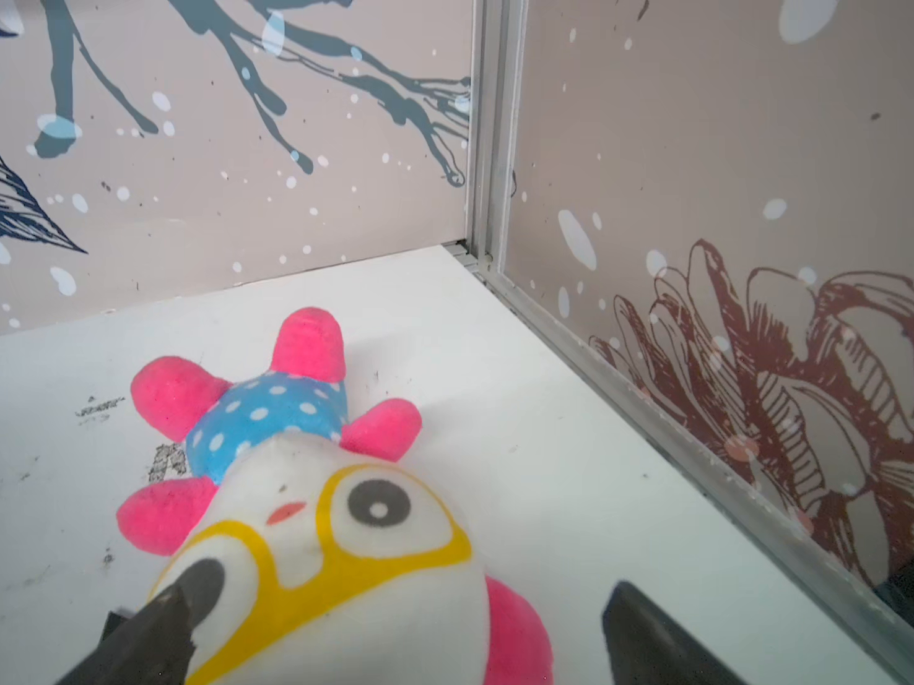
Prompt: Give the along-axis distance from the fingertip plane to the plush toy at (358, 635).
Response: ~0.6 cm

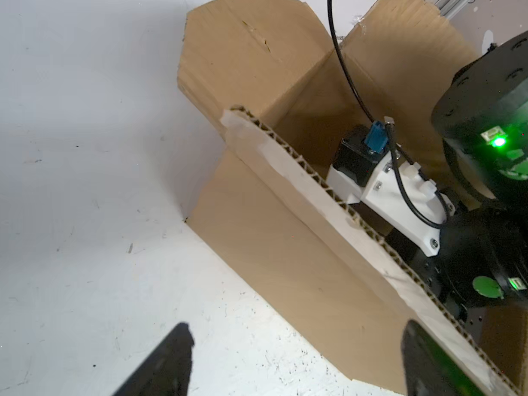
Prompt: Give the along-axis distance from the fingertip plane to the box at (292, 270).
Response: ~10.1 cm

